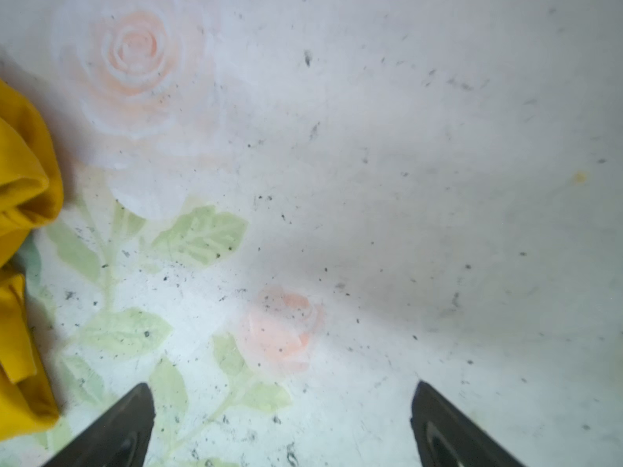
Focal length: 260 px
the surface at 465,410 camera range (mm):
136
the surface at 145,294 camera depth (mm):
136
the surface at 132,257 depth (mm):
135
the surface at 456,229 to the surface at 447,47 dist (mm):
73
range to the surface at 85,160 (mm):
131
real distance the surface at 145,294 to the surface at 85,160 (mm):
75
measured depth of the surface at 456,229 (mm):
130
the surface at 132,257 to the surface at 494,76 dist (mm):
191
